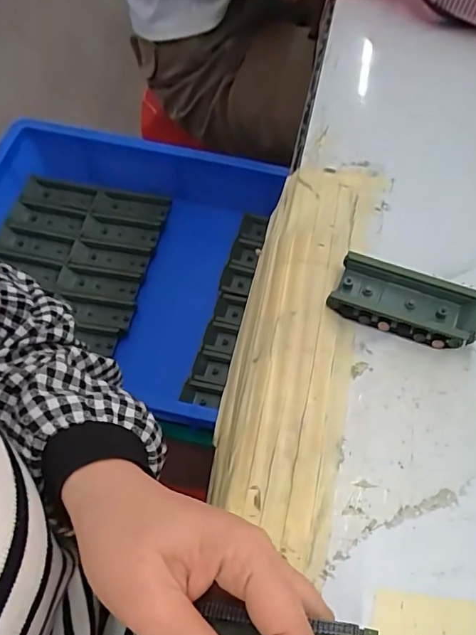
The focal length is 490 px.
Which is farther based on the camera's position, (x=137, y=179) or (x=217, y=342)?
(x=137, y=179)

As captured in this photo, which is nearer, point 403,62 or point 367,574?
point 367,574

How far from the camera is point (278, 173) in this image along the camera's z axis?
685mm

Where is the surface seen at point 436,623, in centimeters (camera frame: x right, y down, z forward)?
(10.3, 15.7, 21.3)

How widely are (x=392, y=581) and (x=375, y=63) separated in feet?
1.902

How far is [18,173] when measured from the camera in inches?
30.53

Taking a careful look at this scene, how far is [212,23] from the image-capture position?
2.704 feet

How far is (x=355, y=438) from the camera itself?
0.282 metres

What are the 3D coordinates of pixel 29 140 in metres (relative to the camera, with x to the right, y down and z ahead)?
(-0.264, -0.210, 0.755)

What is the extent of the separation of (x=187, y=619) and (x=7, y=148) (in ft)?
2.411

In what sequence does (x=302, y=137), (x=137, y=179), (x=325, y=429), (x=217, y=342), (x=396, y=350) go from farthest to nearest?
(x=137, y=179) > (x=217, y=342) > (x=302, y=137) > (x=396, y=350) > (x=325, y=429)

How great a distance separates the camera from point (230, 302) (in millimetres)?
648

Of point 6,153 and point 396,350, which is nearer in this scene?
point 396,350

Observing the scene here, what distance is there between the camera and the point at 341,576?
232 millimetres

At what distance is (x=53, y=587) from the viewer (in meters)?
0.204

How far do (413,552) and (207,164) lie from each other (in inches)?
22.87

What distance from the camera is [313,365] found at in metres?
0.308

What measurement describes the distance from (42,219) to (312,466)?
1.947 ft

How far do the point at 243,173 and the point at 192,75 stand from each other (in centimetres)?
23.8

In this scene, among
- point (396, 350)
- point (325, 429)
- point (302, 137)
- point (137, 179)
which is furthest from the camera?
point (137, 179)

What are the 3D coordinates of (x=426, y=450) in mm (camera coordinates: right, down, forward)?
(114, 81, 274)

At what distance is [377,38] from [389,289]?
0.365 metres

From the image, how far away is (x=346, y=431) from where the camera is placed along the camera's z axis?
28.5cm
